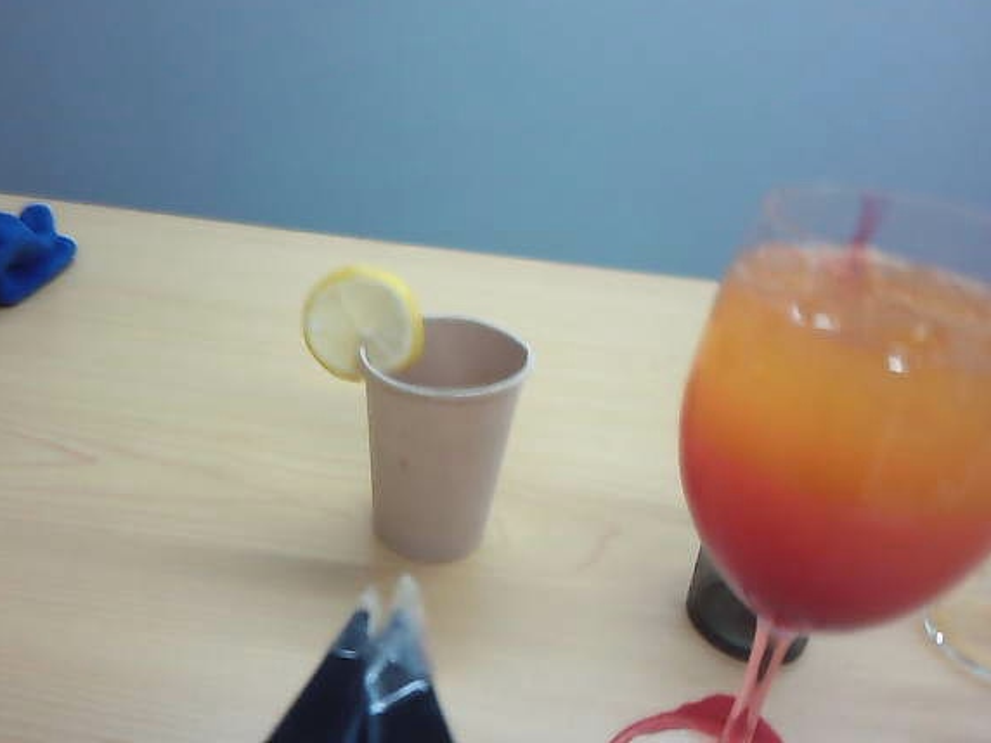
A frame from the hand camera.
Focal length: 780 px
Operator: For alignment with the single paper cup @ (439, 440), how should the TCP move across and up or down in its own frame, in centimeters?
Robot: Move 0.2 centimeters to the right and 11.2 centimeters down.
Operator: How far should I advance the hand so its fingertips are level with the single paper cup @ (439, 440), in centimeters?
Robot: I'd say 18.8 centimeters.
